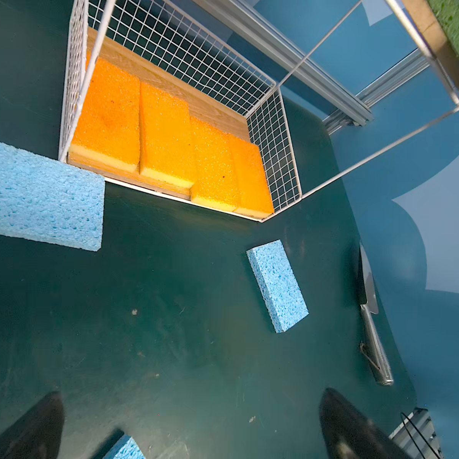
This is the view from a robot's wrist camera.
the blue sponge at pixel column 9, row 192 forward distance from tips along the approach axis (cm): 14.3
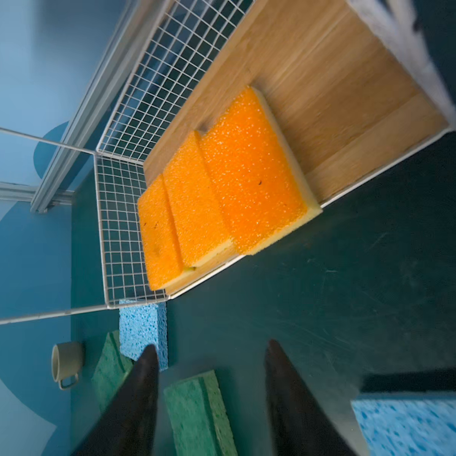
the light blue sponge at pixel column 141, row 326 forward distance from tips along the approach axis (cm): 18.9
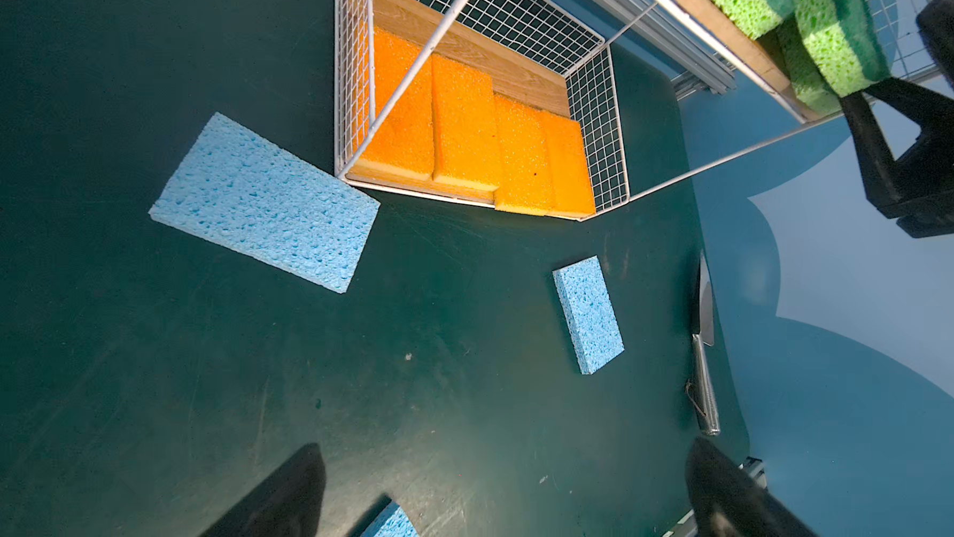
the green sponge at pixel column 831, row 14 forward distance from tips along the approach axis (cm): 12.9
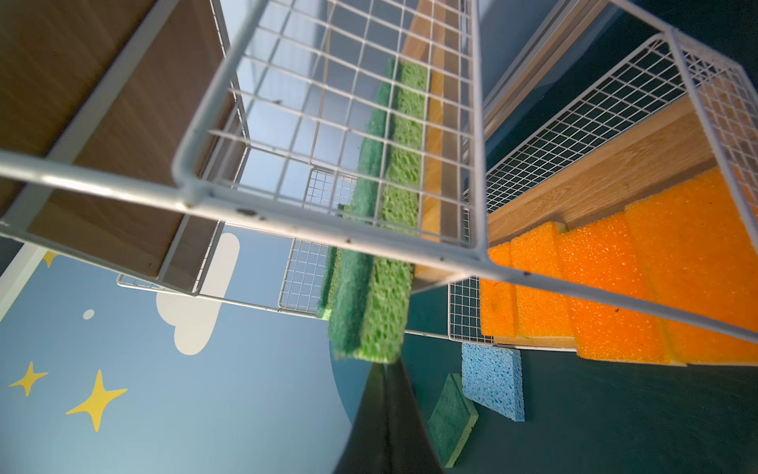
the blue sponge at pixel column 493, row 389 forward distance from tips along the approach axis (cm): 17.2
